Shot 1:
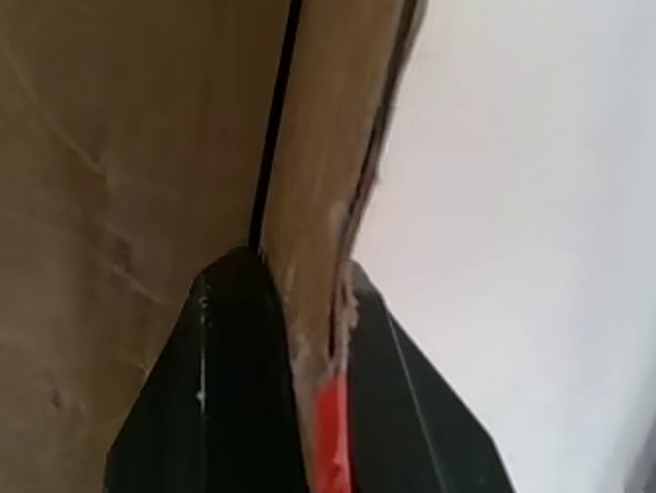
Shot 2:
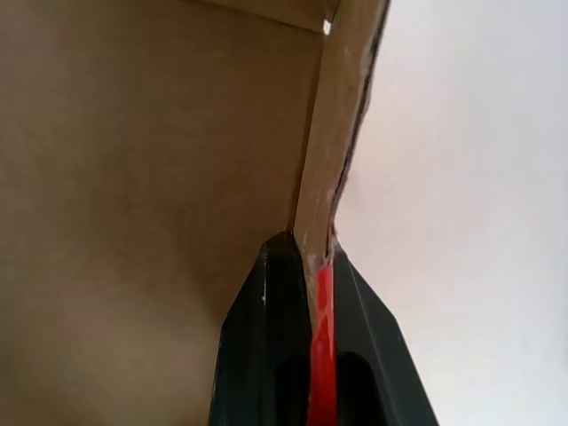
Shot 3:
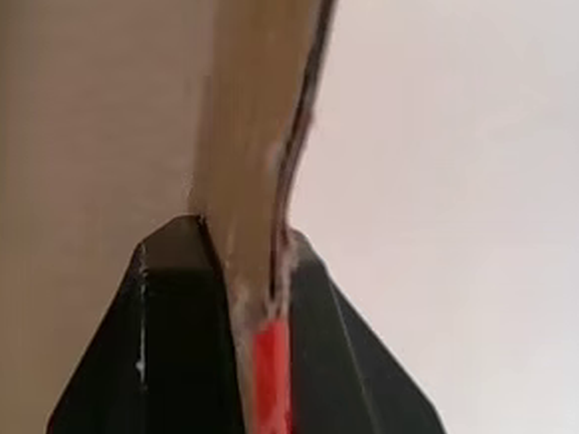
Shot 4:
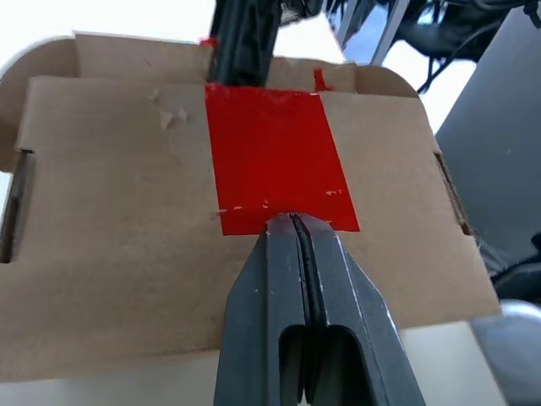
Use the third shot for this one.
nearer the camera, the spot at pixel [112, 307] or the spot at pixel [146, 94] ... The spot at pixel [112, 307]
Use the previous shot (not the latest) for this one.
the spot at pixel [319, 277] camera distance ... 7.6 centimetres
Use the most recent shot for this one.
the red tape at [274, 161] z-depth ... 11.8 centimetres
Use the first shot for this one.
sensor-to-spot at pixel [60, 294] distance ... 9.9 centimetres
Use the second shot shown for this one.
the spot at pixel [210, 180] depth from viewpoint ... 10.4 centimetres
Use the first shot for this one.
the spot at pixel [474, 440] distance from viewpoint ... 7.1 centimetres
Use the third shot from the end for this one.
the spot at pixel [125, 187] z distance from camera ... 10.3 centimetres
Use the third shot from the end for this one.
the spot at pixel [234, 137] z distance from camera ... 10.4 centimetres
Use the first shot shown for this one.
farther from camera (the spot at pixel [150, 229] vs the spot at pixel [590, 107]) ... The spot at pixel [590, 107]
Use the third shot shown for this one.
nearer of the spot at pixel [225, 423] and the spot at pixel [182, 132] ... The spot at pixel [225, 423]
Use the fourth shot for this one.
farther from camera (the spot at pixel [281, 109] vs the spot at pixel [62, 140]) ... The spot at pixel [281, 109]
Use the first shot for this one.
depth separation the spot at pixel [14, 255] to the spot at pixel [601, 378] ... 11.6 centimetres
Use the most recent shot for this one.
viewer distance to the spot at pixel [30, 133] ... 10.5 centimetres
